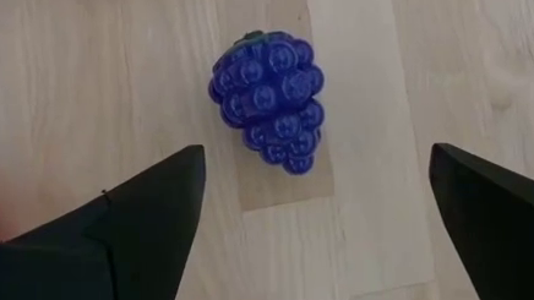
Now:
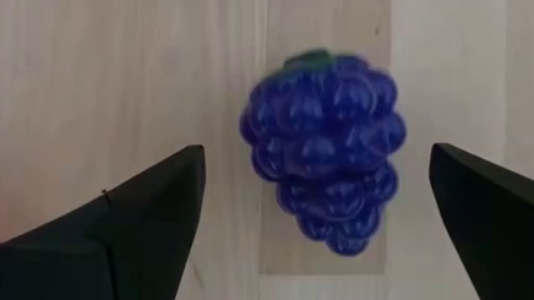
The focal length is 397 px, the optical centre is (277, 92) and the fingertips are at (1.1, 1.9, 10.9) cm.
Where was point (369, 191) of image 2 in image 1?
[304, 121]
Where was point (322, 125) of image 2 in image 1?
[264, 78]
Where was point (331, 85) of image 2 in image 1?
[265, 51]
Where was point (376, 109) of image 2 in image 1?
[299, 62]
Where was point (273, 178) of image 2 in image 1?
[238, 124]
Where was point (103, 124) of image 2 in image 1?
[103, 120]
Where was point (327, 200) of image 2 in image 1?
[277, 129]
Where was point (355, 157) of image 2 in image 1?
[289, 95]
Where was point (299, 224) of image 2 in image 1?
[261, 156]
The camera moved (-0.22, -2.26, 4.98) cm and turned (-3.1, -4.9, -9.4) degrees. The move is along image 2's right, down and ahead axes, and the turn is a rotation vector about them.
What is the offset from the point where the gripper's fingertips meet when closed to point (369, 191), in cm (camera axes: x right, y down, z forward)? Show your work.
Match in image 1: (304, 121)
Lens distortion: small
Corrected for the turn = (304, 121) rotated by (3.1, 4.9, 9.4) degrees = (335, 107)
Shift in y = 107 − 191 = -84 px
Pixels from centre = 107 − 92 = 15 px
Depth = (focal length × move down − pixels from centre × move ahead) ÷ shift = (397 × (-2.26) − 15 × 4.98) ÷ (-84) = (-897.22 − 74.7) ÷ (-84) = -971.92 ÷ (-84) = 11.6 cm
Right of the camera = (x − centre x) × depth ÷ focal length = (369 − 277) × 11.6 ÷ 397 = 2.7 cm
Down from the camera = (y − centre y) × depth ÷ focal length = (191 − 92) × 11.6 ÷ 397 = 2.9 cm
From the fingertips = (right, down, depth) − fingertips = (2.7, 2.9, 11.6) − (1.1, 1.9, 10.9) = (1.6, 1.0, 0.7) cm
Between the fingers? maybe
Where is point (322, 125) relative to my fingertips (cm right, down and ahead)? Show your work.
Match in image 1: (264, 78)
Lens distortion: small
Corrected for the turn = (264, 78) rotated by (3.1, 4.9, 9.4) degrees = (302, 57)
Shift in y = 57 − 125 = -68 px
Pixels from centre = 57 − 92 = -35 px
Depth = (focal length × move down − pixels from centre × move ahead) ÷ shift = (397 × (-2.26) − (-35) × 4.98) ÷ (-68) = (-897.22 − (-174.3)) ÷ (-68) = -722.92 ÷ (-68) = 10.6 cm
Right of the camera = (x − centre x) × depth ÷ focal length = (322 − 277) × 10.6 ÷ 397 = 1.2 cm
Down from the camera = (y − centre y) × depth ÷ focal length = (125 − 92) × 10.6 ÷ 397 = 0.9 cm
From the fingertips = (right, down, depth) − fingertips = (1.2, 0.9, 10.6) − (1.1, 1.9, 10.9) = (0.1, -1.0, -0.3) cm
Between the fingers? maybe
